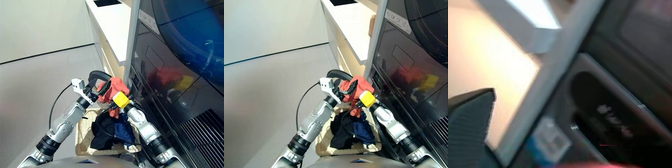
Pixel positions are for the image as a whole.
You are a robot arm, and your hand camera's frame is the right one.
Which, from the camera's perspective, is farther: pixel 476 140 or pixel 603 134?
pixel 603 134

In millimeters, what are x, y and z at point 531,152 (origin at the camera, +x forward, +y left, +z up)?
(405, 42, -100)

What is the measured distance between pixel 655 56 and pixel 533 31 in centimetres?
13.5

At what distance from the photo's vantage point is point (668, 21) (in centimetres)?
26.2

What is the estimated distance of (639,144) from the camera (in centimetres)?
29.4

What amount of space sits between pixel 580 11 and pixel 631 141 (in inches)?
6.30

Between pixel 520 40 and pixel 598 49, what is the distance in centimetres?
9.2

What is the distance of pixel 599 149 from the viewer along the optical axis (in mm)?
329

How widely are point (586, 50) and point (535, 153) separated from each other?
17.2 cm

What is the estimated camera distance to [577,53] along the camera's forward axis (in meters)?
0.34

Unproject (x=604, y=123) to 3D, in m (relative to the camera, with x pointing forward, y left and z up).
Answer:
(0.321, -0.053, -0.047)

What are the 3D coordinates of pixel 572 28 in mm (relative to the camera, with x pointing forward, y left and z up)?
(321, -16, 66)

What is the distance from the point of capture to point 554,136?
374mm

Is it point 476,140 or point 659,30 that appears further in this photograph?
point 659,30

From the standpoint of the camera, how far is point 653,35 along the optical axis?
273 millimetres

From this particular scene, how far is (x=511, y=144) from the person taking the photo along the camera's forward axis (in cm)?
40.4

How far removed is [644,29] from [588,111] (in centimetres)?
11.9

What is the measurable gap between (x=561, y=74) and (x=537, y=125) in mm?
89

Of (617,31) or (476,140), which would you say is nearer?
(476,140)

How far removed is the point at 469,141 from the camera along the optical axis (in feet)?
0.31

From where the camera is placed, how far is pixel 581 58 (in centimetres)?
33.4
